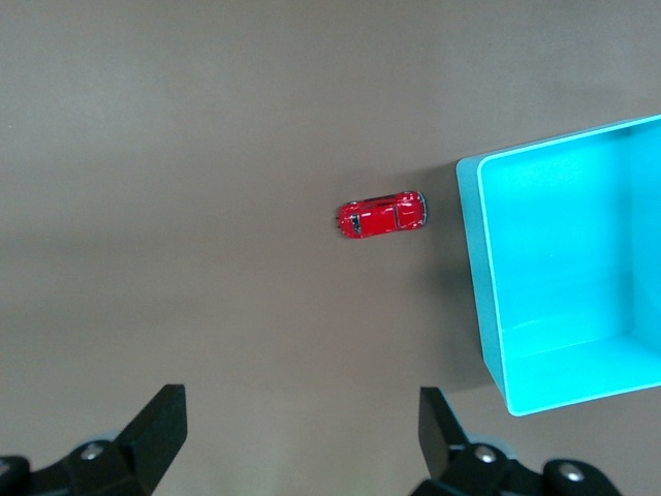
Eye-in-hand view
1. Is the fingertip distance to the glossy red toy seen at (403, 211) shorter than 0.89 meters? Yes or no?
yes
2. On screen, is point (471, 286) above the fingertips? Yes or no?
yes
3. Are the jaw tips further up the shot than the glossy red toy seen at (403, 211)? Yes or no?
no
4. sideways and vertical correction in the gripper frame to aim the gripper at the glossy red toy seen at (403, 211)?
right 0.101 meters; up 0.068 meters
